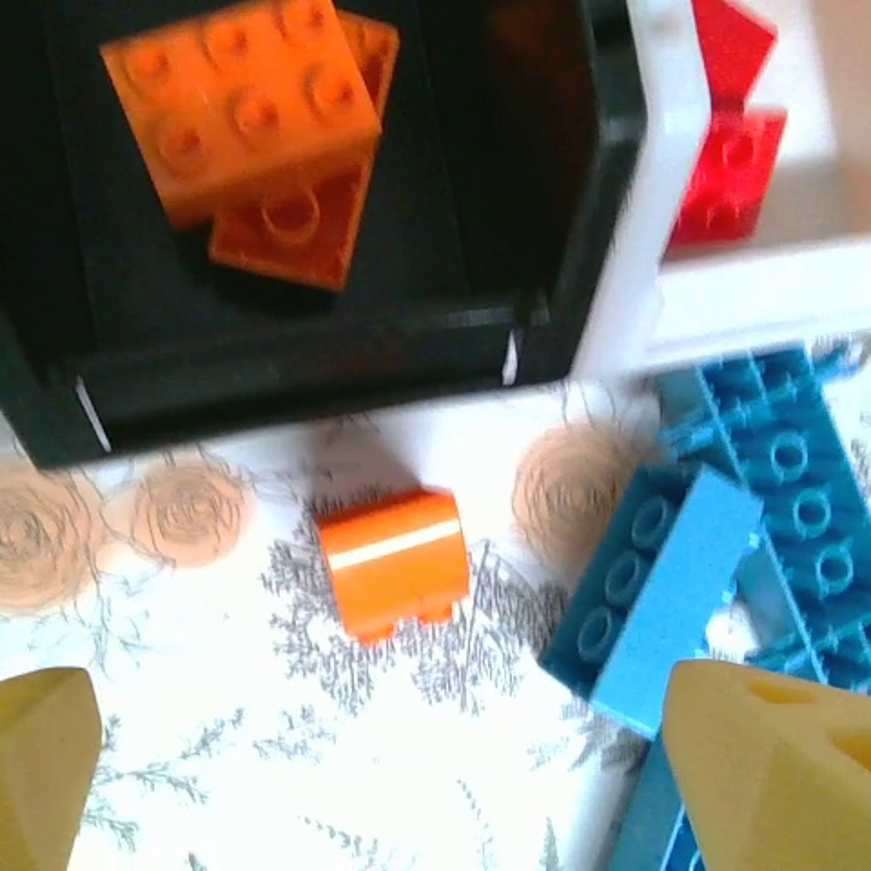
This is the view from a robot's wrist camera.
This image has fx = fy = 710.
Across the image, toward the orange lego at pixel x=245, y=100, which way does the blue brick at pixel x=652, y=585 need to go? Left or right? left
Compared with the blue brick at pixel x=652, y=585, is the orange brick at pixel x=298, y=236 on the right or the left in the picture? left
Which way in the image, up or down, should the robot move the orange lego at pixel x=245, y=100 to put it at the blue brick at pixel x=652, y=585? down
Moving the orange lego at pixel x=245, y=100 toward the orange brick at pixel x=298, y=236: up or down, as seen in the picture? down
